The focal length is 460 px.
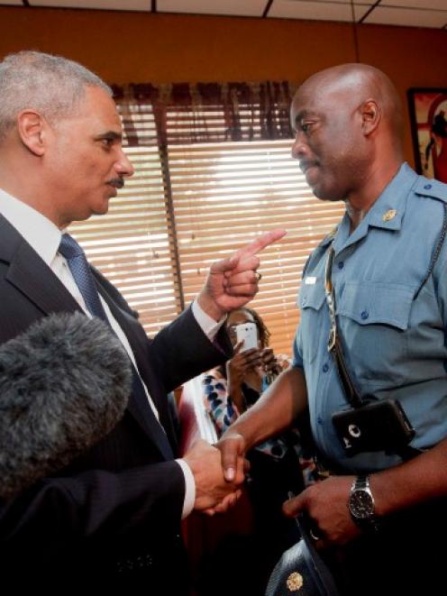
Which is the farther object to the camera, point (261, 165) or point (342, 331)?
point (261, 165)

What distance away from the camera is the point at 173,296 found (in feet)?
10.6

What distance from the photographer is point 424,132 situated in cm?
359

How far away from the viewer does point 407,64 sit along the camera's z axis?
364 centimetres

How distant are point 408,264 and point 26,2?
9.81ft

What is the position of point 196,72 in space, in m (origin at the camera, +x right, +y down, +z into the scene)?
(-0.18, -1.56, 3.21)

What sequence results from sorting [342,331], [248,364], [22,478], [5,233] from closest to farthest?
1. [22,478]
2. [5,233]
3. [342,331]
4. [248,364]

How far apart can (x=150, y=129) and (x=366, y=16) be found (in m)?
1.84

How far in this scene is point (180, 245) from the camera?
325 centimetres

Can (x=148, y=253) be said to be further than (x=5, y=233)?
Yes

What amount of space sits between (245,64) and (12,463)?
3.35 metres

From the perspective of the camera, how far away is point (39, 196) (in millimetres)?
1110

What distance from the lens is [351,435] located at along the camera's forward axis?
1126 mm

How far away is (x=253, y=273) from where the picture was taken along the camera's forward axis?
136 centimetres

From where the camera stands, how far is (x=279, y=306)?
3.44 m

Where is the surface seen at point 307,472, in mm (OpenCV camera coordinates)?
(381, 786, 2094)

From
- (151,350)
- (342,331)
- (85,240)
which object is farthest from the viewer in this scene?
(85,240)

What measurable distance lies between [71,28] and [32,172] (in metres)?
2.44

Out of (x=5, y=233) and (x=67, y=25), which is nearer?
(x=5, y=233)

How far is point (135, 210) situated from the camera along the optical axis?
3.18 metres

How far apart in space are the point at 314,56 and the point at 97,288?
2.91 m

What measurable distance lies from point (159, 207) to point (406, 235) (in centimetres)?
229

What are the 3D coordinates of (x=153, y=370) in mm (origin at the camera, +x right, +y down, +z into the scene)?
(-215, 222, 1428)
